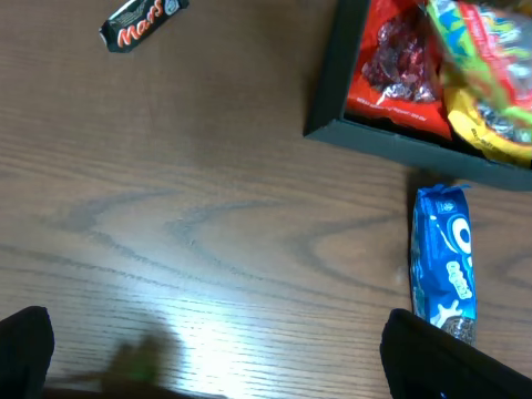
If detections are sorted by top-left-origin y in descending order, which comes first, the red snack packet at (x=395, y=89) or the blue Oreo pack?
the blue Oreo pack

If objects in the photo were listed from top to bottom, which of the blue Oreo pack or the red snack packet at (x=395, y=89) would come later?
the blue Oreo pack

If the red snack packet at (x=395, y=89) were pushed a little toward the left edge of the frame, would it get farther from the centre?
no

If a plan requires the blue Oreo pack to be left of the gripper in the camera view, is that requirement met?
no

